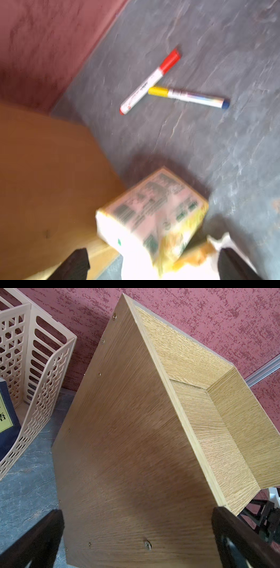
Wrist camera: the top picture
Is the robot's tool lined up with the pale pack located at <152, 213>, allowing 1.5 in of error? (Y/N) N
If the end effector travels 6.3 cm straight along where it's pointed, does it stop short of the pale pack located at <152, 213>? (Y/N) Y
